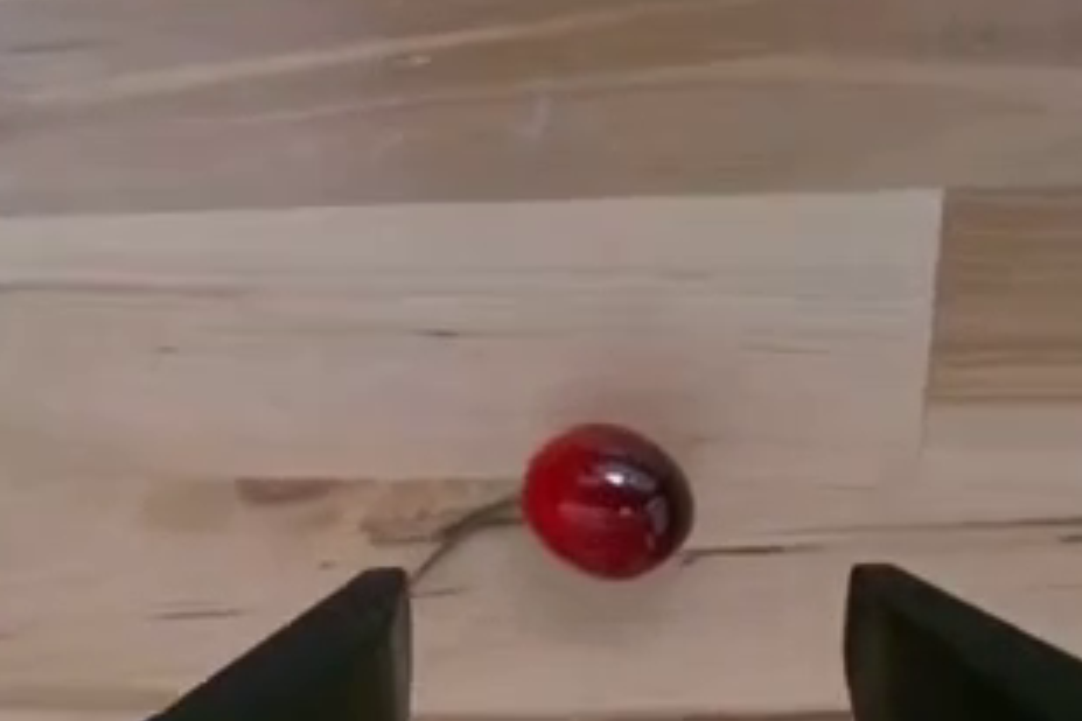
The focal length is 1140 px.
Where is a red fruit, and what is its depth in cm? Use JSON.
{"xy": [604, 484], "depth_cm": 15.8}
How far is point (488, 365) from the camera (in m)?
0.170
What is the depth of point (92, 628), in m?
0.201
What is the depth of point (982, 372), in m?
0.163
